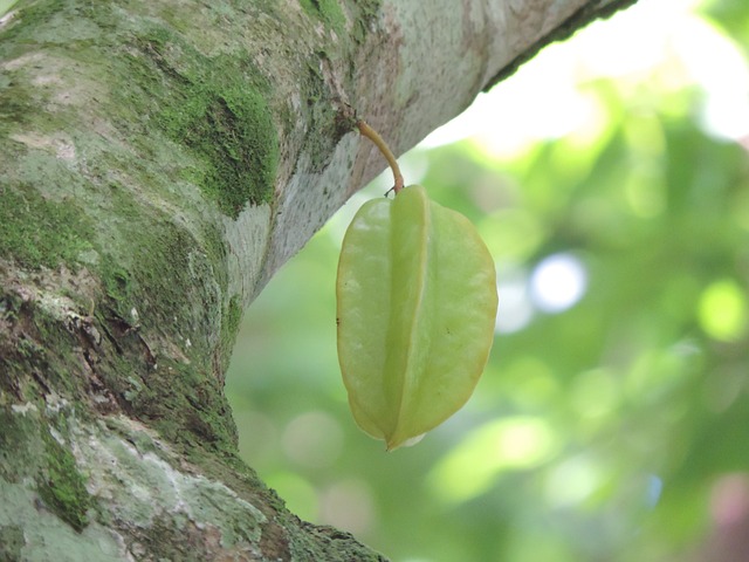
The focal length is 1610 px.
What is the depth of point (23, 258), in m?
0.389
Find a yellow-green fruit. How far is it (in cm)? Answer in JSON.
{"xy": [411, 314], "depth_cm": 51.0}
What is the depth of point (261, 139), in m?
0.466
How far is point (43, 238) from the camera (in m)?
0.396
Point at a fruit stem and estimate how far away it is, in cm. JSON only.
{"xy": [384, 151], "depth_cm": 53.4}
